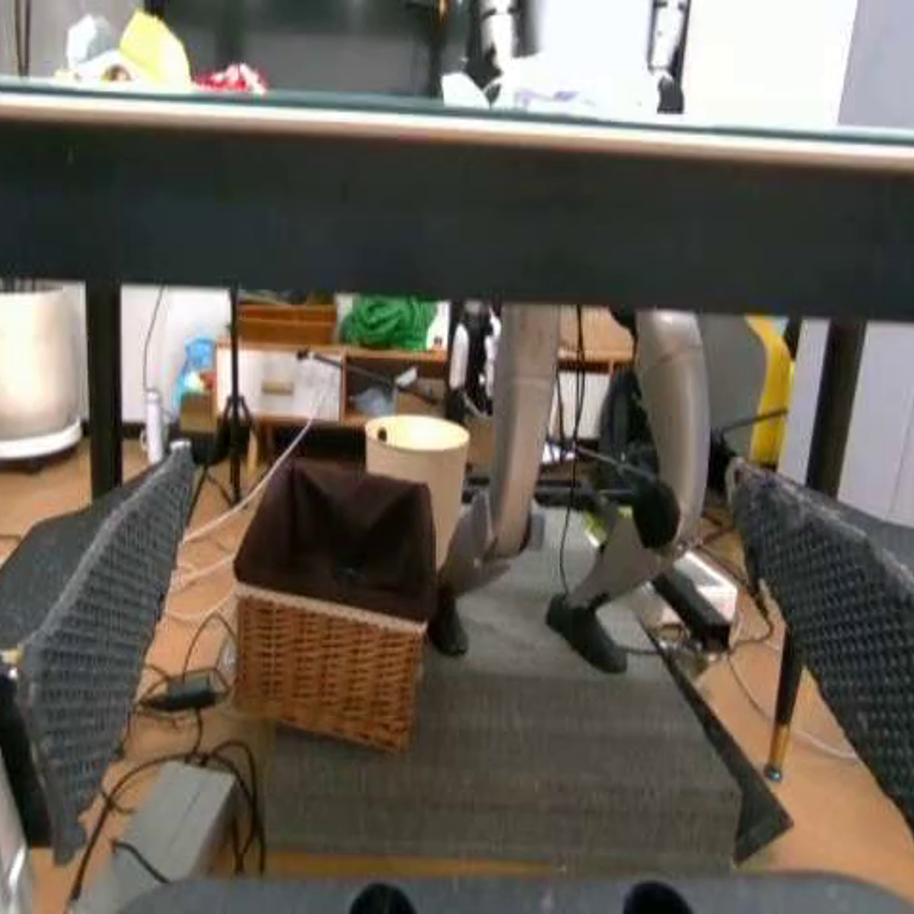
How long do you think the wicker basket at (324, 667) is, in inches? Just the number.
11.1
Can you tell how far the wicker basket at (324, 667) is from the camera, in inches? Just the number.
38.5
